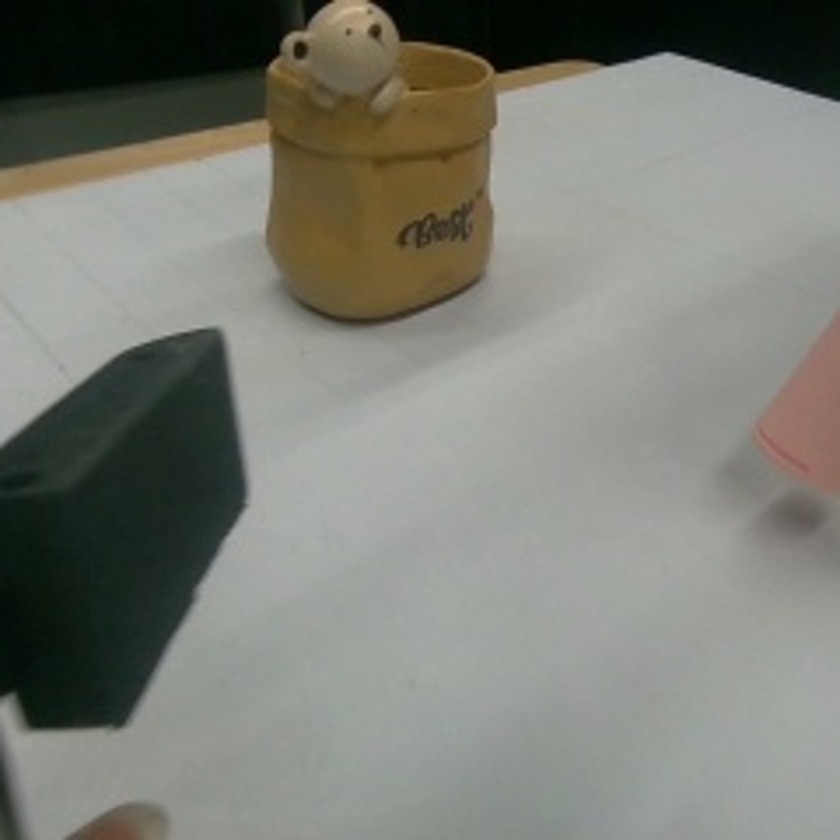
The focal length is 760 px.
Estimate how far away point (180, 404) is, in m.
0.080
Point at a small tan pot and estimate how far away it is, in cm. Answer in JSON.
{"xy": [379, 201], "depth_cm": 24.2}
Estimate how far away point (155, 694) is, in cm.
15.3
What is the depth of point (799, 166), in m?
0.422
